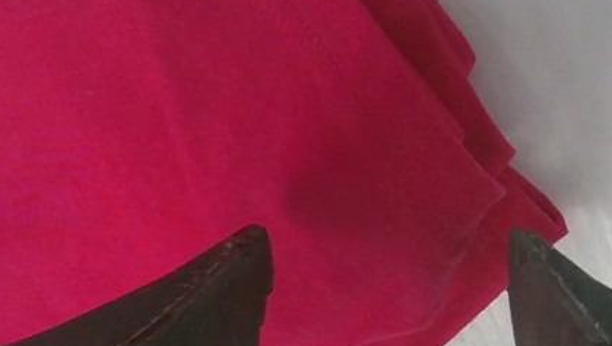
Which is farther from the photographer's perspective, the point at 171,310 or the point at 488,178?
the point at 488,178

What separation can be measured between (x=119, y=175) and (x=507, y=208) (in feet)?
0.401

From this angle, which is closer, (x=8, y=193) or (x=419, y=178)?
(x=419, y=178)

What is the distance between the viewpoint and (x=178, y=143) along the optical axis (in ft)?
0.570

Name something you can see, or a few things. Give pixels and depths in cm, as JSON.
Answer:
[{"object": "red hem", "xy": [91, 111], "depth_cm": 20.3}]

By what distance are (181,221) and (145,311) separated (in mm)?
109

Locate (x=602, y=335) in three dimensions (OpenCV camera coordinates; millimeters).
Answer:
(38, 21, 76)

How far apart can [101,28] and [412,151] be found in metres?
0.101

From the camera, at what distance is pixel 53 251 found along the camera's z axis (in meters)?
0.233

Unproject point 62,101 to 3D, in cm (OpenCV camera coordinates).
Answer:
(-7.3, -2.2, 20.7)

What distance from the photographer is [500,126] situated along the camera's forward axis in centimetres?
15.3

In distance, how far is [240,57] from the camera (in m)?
0.154

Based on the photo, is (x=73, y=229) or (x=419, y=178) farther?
(x=73, y=229)

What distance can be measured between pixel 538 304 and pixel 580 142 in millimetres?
59

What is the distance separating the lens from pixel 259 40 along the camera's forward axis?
0.150m

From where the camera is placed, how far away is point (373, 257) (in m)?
0.154

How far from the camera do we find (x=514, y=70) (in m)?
0.146

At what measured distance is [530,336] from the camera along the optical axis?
10.9 centimetres
